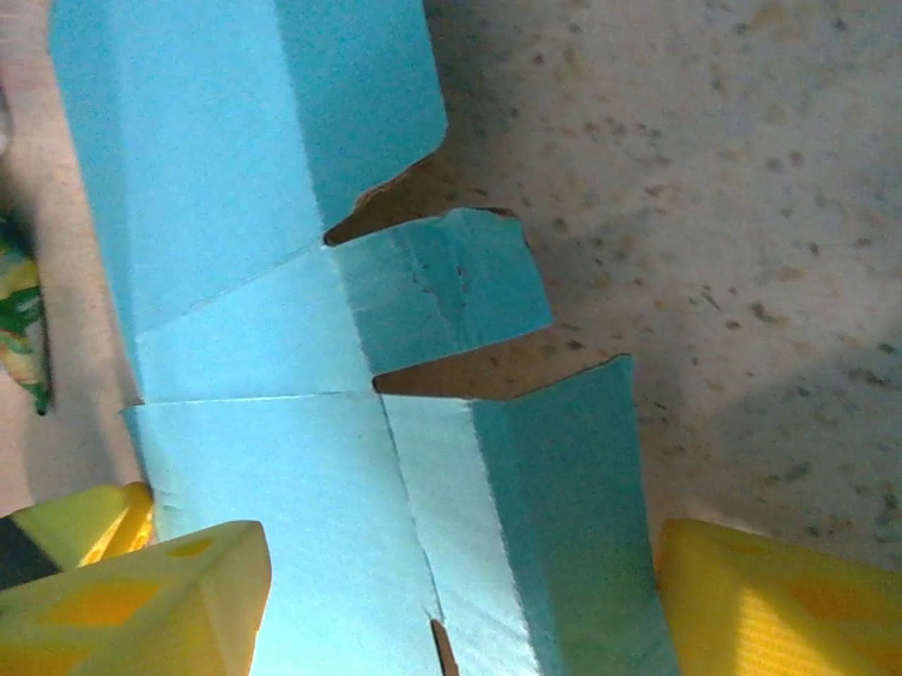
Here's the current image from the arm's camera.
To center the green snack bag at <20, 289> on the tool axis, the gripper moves 27.9 centimetres left and 5.1 centimetres down.
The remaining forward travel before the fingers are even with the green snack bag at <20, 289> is 25.8 centimetres.
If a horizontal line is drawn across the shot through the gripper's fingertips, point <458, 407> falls above it.
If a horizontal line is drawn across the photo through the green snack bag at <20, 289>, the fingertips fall below it.
